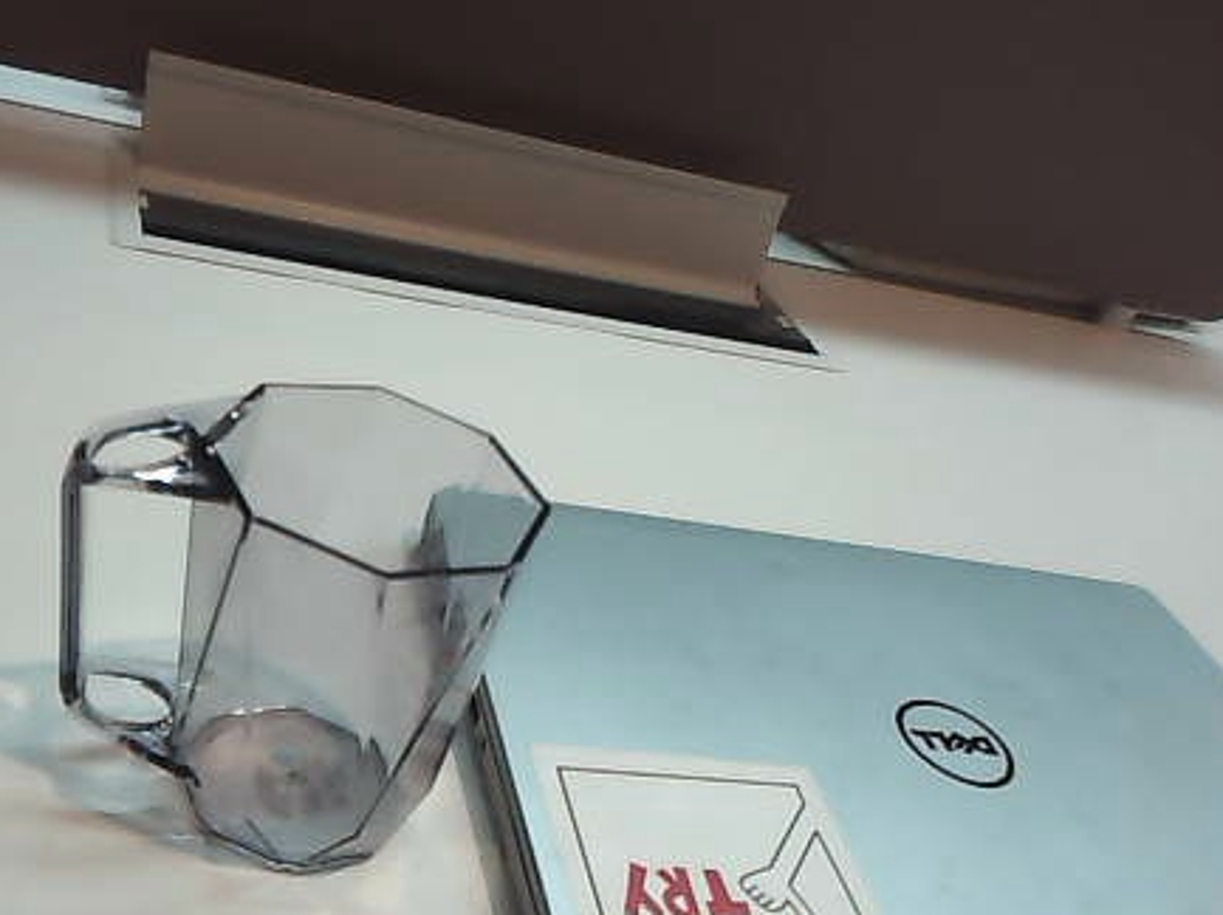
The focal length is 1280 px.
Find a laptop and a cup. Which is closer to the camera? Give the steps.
Laptop: at (953, 803), depth ≈ 39.1 cm
Cup: at (317, 634), depth ≈ 27.3 cm
Compare the depths: 27.3 < 39.1
Closer: cup
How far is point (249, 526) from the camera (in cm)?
26.2
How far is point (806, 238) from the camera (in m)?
0.816
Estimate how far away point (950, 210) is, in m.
0.818
